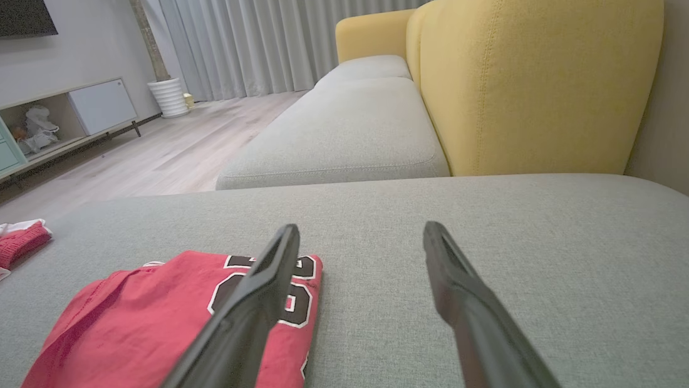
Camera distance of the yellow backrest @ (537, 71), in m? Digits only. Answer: 0.496
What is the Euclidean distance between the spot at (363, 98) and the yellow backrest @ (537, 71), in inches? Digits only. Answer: 27.6
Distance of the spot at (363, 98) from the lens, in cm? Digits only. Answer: 113.5
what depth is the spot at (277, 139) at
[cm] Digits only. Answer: 84.6
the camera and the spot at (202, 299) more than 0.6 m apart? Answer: no
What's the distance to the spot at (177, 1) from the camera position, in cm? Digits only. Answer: 366.7
